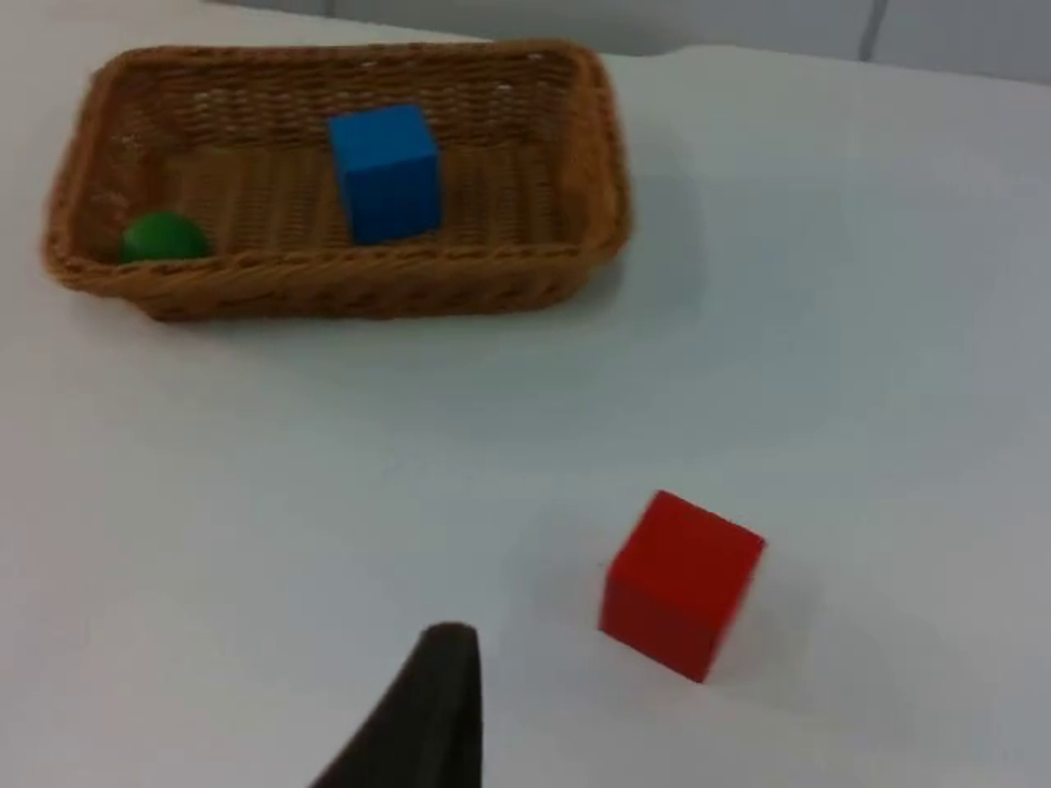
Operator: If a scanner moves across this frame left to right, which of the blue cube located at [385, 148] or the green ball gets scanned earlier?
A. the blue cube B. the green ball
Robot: B.
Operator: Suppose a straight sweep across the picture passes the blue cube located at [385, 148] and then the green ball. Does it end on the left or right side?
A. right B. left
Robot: B.
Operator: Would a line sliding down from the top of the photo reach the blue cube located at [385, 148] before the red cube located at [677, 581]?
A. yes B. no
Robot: A.
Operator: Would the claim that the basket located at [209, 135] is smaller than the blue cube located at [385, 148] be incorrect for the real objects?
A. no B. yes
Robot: B.
